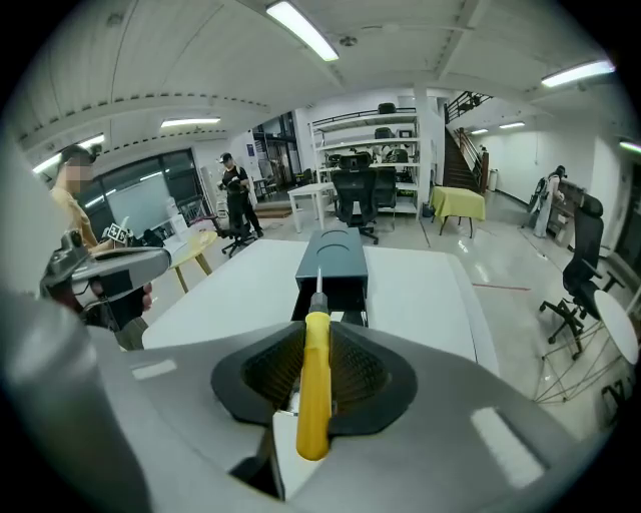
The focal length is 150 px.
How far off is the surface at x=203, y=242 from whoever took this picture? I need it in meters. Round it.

1.01 m

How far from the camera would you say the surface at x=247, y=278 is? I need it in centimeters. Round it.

46 cm

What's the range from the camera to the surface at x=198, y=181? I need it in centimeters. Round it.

362 cm

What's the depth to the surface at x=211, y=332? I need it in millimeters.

290 mm

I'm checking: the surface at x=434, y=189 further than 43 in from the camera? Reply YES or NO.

YES

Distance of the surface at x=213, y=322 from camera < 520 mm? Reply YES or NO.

YES

